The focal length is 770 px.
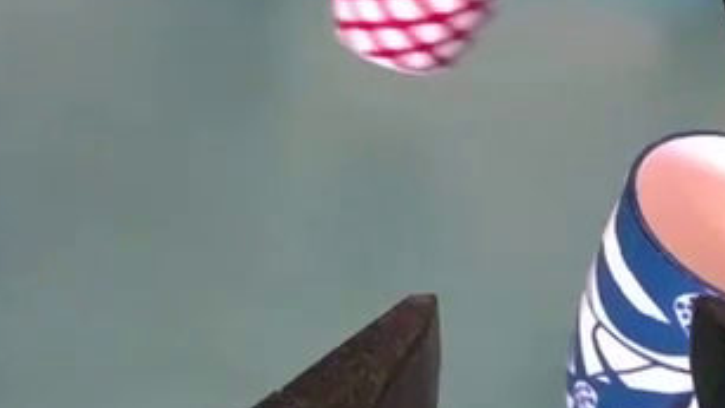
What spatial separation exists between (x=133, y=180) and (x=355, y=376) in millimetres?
295

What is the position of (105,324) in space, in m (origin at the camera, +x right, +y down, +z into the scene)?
(-0.092, 0.044, 0.301)

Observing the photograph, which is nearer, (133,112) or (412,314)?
(412,314)

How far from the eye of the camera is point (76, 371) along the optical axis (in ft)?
0.94

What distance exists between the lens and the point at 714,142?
25.2cm

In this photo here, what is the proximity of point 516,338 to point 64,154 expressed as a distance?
214 mm

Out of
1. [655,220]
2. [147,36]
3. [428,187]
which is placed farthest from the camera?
[147,36]

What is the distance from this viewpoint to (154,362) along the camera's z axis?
0.953 feet

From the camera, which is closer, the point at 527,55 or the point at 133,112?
the point at 133,112

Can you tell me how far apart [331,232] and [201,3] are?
7.62 inches

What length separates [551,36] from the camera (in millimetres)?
492

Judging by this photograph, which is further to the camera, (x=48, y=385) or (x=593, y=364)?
(x=48, y=385)

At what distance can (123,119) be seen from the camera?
386 millimetres

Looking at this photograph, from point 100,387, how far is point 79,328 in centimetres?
2.8

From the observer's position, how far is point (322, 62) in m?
0.44

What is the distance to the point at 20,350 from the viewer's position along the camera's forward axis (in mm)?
290

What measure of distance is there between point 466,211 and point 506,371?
3.55 inches

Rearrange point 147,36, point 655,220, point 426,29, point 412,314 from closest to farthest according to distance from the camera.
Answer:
point 412,314
point 655,220
point 426,29
point 147,36

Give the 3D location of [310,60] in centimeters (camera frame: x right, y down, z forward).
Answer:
(-2.7, -8.0, 43.8)

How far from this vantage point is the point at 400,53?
0.32 m

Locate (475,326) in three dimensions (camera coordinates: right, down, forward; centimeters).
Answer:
(4.7, 5.1, 31.4)

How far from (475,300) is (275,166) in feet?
0.38

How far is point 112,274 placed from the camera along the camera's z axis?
31.8 cm
